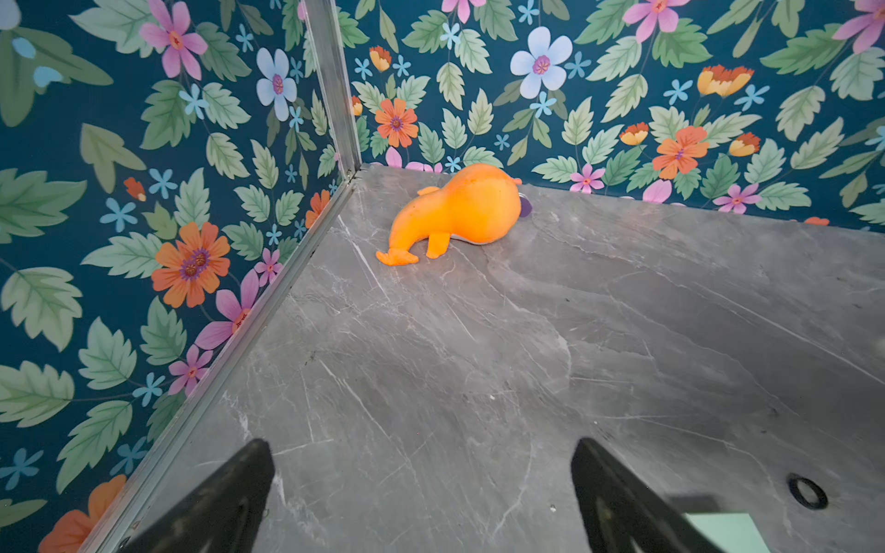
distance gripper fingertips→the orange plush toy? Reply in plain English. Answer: The straight-line distance between the gripper tips and the orange plush toy is 15 inches.
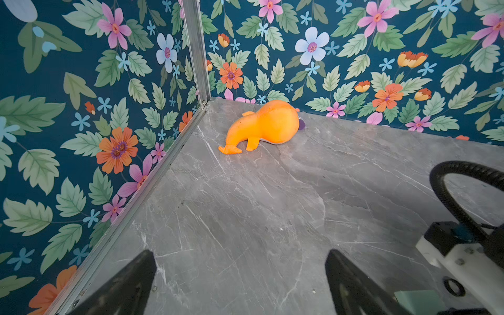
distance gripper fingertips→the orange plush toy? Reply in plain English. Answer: The straight-line distance between the gripper tips and the orange plush toy is 15 inches.
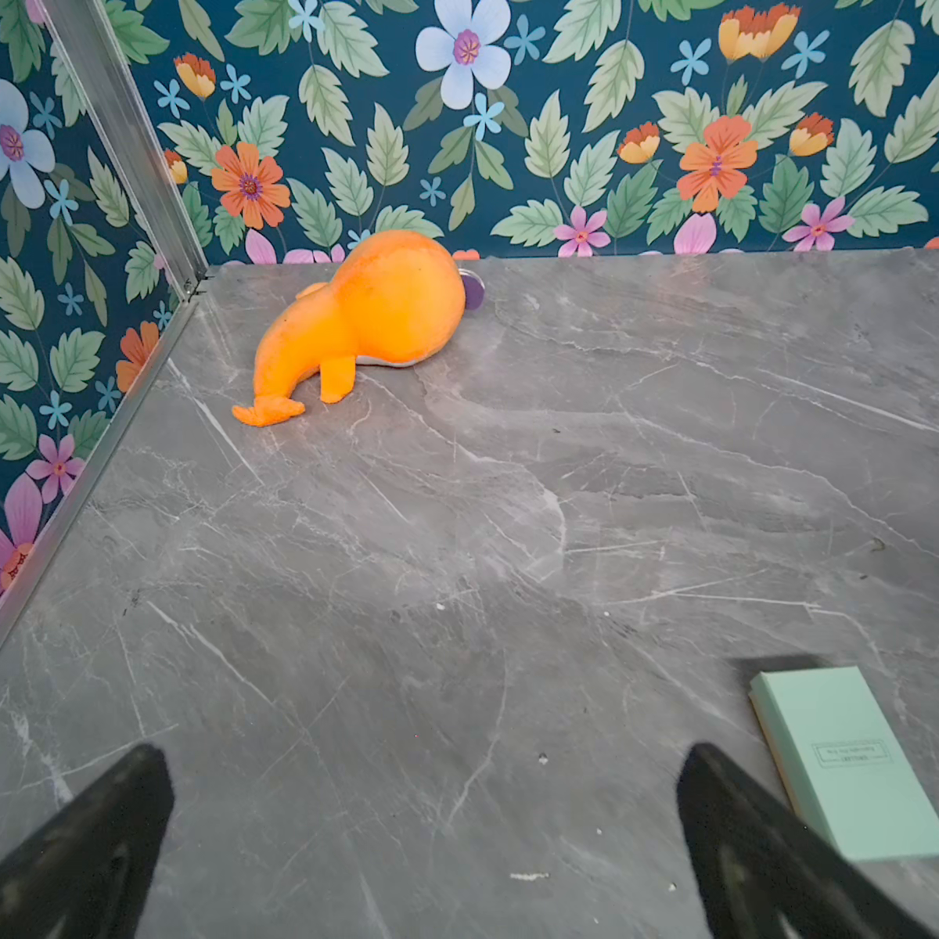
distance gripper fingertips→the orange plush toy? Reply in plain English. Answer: The straight-line distance between the gripper tips and the orange plush toy is 15 inches.
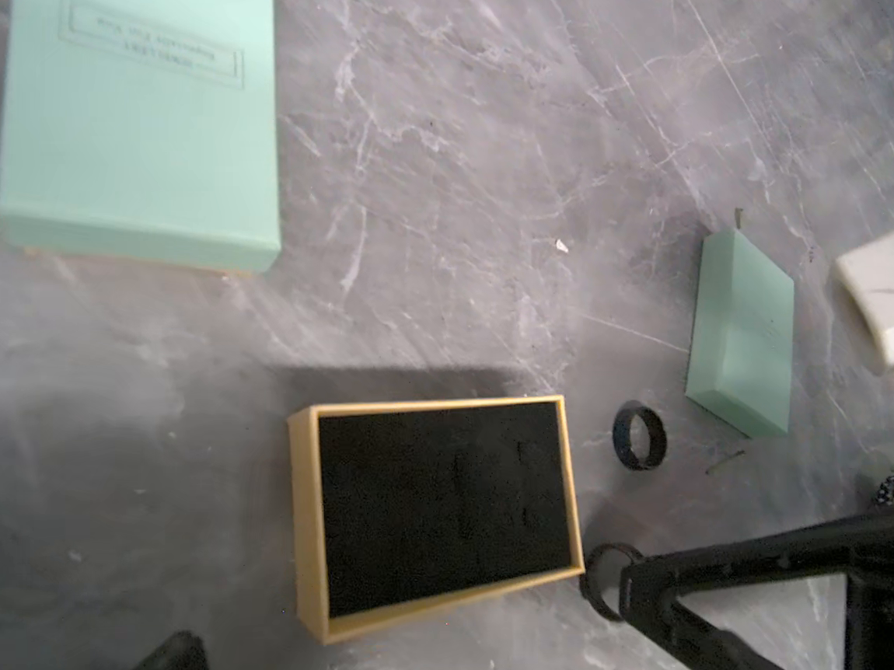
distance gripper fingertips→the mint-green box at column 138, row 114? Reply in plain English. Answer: The straight-line distance between the gripper tips and the mint-green box at column 138, row 114 is 5 inches.
